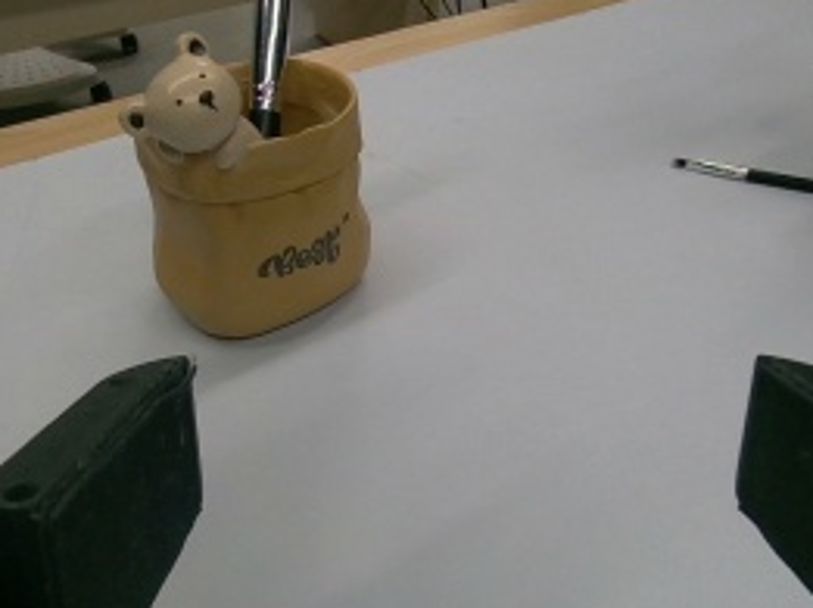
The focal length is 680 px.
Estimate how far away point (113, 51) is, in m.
1.949
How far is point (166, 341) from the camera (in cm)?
26.0
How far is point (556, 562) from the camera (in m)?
0.194
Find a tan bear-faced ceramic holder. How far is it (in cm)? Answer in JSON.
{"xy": [263, 226], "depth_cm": 22.8}
